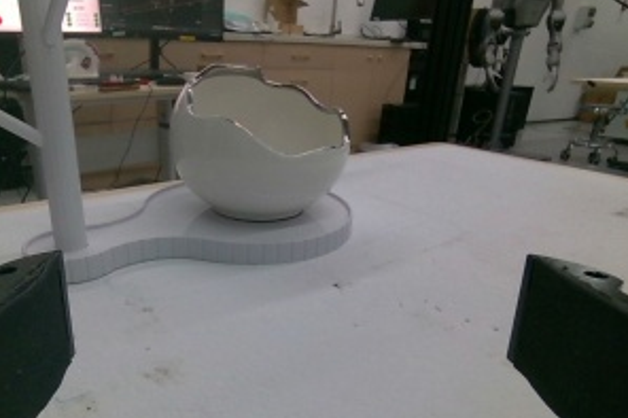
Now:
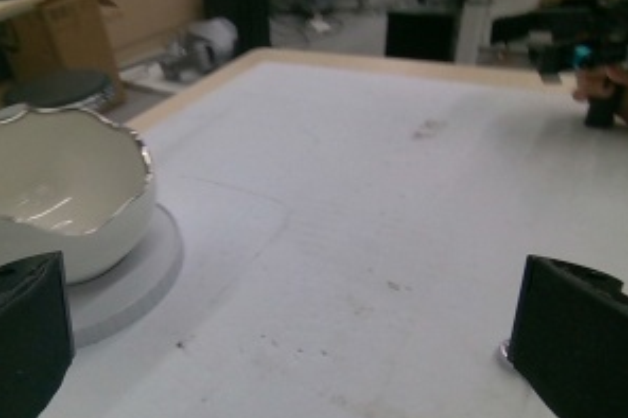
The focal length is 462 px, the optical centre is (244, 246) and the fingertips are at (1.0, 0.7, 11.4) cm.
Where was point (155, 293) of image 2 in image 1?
[321, 243]
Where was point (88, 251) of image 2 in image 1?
[276, 179]
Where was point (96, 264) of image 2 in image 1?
[276, 201]
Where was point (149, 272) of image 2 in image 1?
[317, 229]
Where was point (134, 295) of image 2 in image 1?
[301, 237]
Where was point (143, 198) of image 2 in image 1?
[337, 151]
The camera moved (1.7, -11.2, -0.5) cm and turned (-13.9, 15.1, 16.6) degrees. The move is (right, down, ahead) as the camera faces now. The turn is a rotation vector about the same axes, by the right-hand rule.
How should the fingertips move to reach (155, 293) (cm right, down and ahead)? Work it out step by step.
In image 1: (321, 243)
Lens distortion: small
Without the rotation = (321, 243) rotated by (13.9, -15.1, -16.6) degrees = (179, 125)
Shift in y = 125 − 293 = -168 px
Pixels from centre = 125 − 246 = -121 px
Depth = (focal length × move down − pixels from centre × move ahead) / shift = (462 × (-11.2) − (-121) × (-0.5)) / (-168) = (-5174.4 − 60.5) / (-168) = -5234.9 / (-168) = 31.2 cm
Right of the camera = (x − centre x) × depth / focal length = (155 − 244) × 31.2 / 462 = -6.0 cm
Down from the camera = (y − centre y) × depth / focal length = (293 − 246) × 31.2 / 462 = 3.2 cm
From the fingertips = (right, down, depth) − fingertips = (-6.0, 3.2, 31.2) − (1.0, 0.7, 11.4) = (-7.0, 2.5, 19.8) cm
Between the fingers? no
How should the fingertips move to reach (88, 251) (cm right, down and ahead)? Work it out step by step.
In image 1: (276, 179)
Lens distortion: small
Without the rotation = (276, 179) rotated by (13.9, -15.1, -16.6) degrees = (112, 67)
Shift in y = 67 − 251 = -184 px
Pixels from centre = 67 − 246 = -179 px
Depth = (focal length × move down − pixels from centre × move ahead) / shift = (462 × (-11.2) − (-179) × (-0.5)) / (-184) = (-5174.4 − 89.5) / (-184) = -5263.9 / (-184) = 28.6 cm
Right of the camera = (x − centre x) × depth / focal length = (88 − 244) × 28.6 / 462 = -9.7 cm
Down from the camera = (y − centre y) × depth / focal length = (251 − 246) × 28.6 / 462 = 0.3 cm
From the fingertips = (right, down, depth) − fingertips = (-9.7, 0.3, 28.6) − (1.0, 0.7, 11.4) = (-10.7, -0.4, 17.2) cm
Between the fingers? no
